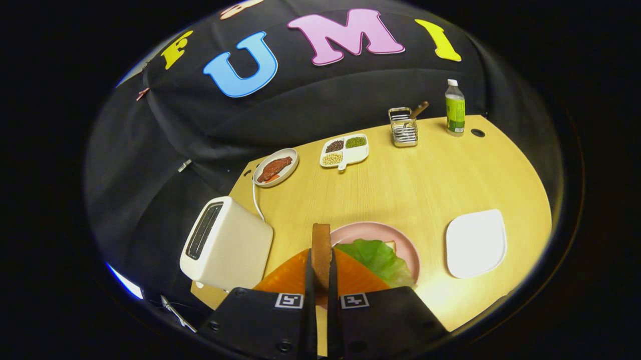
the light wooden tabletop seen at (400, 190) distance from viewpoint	34 centimeters
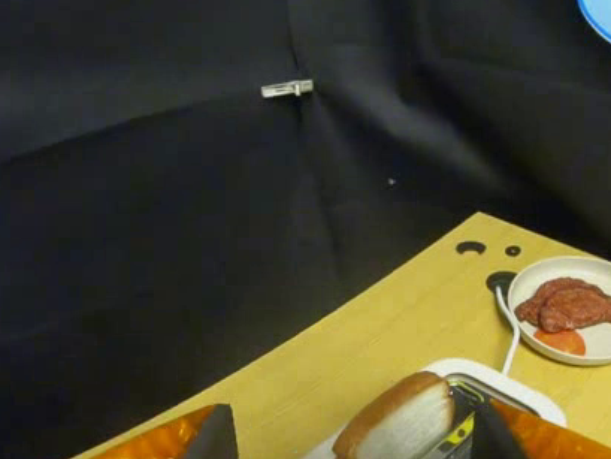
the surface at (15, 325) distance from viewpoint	73 centimeters
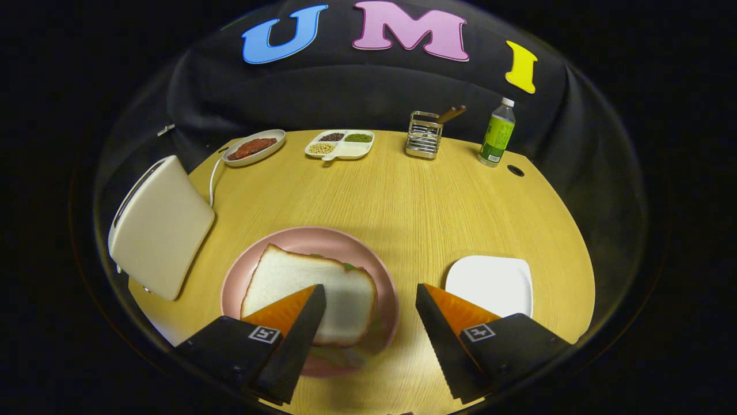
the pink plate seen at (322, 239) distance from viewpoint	23 centimeters
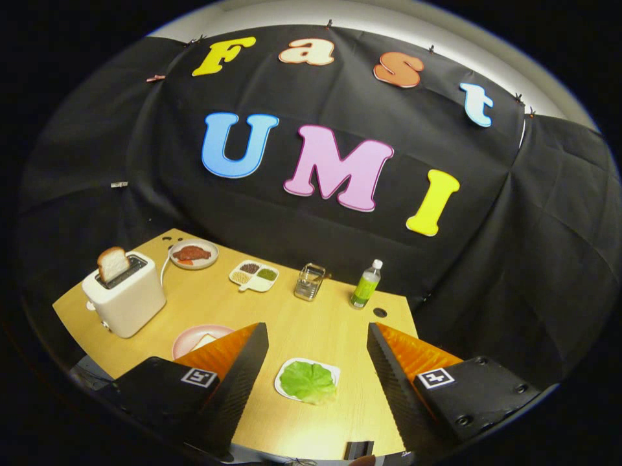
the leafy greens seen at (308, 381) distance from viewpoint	37 centimeters
